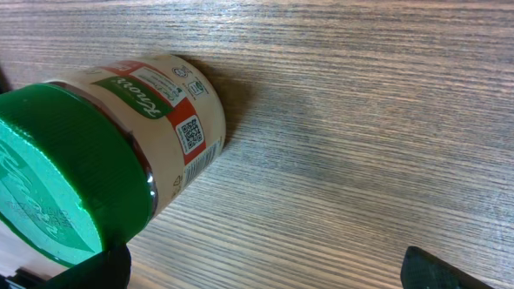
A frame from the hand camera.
The Euclidean distance from the gripper fingertips to the green lid seen at (70, 196) is six centimetres.
Measured from the camera, the jar seen at (107, 134) is nine centimetres away.
The lateral and vertical move bringing the gripper in line with the jar seen at (107, 134) is five centimetres left and four centimetres up.
